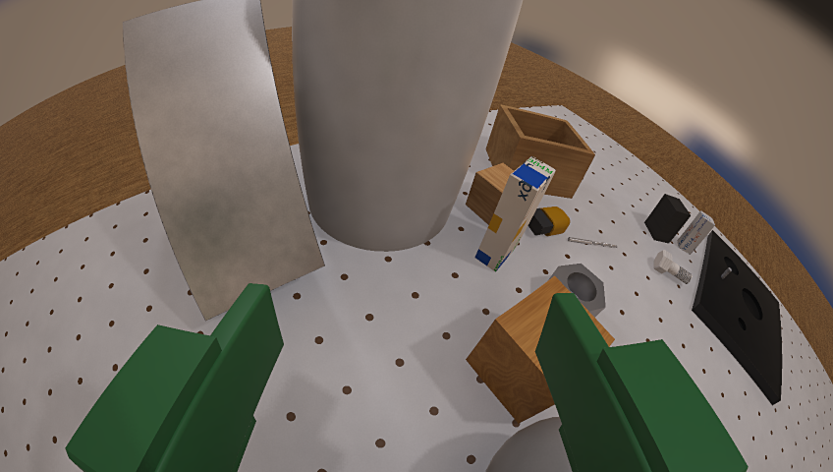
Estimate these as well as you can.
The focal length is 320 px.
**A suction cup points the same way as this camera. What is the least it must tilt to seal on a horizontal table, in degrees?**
44 deg

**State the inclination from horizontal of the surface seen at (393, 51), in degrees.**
89 deg

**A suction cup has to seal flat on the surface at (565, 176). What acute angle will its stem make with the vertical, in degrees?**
90 deg

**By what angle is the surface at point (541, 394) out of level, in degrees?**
90 deg

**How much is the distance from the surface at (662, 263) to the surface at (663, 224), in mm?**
57 mm

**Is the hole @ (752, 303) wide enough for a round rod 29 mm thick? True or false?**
true

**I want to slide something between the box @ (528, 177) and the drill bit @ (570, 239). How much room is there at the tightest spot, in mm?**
56 mm

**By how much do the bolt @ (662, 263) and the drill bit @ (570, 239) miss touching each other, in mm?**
47 mm

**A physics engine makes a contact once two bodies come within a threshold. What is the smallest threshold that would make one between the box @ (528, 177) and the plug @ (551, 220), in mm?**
23 mm

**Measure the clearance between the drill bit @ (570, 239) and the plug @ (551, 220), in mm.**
6 mm

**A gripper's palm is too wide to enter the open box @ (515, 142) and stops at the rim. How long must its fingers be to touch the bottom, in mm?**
49 mm

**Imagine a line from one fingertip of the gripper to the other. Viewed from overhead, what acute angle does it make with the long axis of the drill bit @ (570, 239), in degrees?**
1 deg

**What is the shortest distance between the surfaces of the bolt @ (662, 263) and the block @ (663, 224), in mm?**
34 mm

